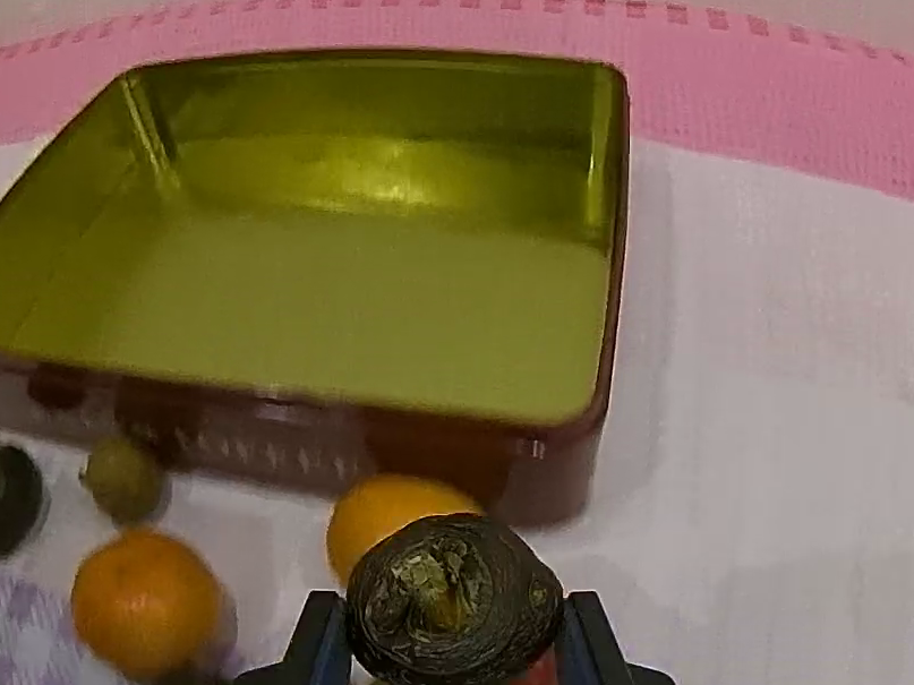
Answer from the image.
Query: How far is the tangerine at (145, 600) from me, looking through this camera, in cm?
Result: About 16 centimeters.
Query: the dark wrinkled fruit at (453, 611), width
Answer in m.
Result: I'd estimate 0.03 meters.
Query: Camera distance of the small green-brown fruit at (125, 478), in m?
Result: Maybe 0.19 meters.
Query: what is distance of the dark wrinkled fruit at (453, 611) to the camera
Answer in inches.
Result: Looks like 4 inches.
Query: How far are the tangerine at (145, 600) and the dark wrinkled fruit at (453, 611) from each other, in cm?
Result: About 9 centimeters, straight-line.
